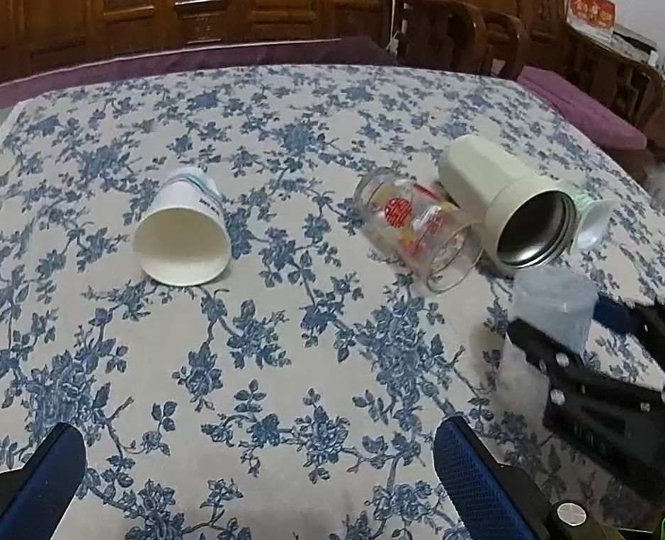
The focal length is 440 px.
Where along the depth axis is the spot at [64, 496], counting from the camera? (in m)

approximately 0.086 m

Where along the depth axis is the spot at [49, 187], counting from the camera? (in m)

approximately 0.391 m

Where along the depth axis is the spot at [126, 504], counting from the camera? (in m)

approximately 0.195 m

Where along the depth axis is the spot at [347, 475], counting from the camera? (in m)

approximately 0.231 m

Where along the depth axis is the spot at [72, 454], counting from the camera? (in m)

approximately 0.095 m

Where along the depth axis is the spot at [556, 389], counting from the camera? (in m)

approximately 0.187 m

Compute the norm of the vector from the spot at [484, 290] to the spot at [72, 454]. (in m)

approximately 0.330 m

